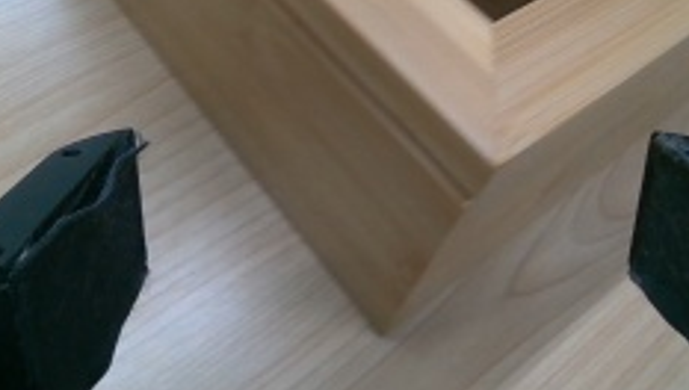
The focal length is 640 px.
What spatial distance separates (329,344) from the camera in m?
0.178

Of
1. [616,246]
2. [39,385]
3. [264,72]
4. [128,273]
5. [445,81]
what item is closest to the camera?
[39,385]

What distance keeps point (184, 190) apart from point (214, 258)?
0.025m

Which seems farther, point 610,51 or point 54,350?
point 610,51

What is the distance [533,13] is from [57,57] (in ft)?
0.521

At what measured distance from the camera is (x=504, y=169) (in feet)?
0.379

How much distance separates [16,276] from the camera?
0.066 meters

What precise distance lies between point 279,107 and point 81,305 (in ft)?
0.305

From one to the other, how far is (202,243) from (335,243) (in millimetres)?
40

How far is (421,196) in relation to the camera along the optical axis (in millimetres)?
132

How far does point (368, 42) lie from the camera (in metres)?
0.121

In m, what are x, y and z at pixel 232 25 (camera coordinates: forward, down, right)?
(0.162, -0.044, -0.029)

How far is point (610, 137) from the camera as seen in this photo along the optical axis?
176mm

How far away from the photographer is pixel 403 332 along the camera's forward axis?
18.4 cm

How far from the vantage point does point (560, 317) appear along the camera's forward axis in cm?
19.4

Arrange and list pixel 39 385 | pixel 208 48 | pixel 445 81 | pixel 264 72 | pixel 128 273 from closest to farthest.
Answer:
1. pixel 39 385
2. pixel 128 273
3. pixel 445 81
4. pixel 264 72
5. pixel 208 48

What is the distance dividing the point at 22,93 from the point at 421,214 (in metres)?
0.143

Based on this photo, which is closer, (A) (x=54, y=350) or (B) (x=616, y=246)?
(A) (x=54, y=350)

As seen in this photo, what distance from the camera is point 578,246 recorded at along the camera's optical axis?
20.7 centimetres

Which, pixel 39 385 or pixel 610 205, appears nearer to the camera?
pixel 39 385

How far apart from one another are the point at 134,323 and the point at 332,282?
5.6 cm

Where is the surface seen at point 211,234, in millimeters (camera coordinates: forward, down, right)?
(189, 12, -39)

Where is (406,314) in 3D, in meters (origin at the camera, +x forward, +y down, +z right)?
(0.177, 0.032, 0.017)
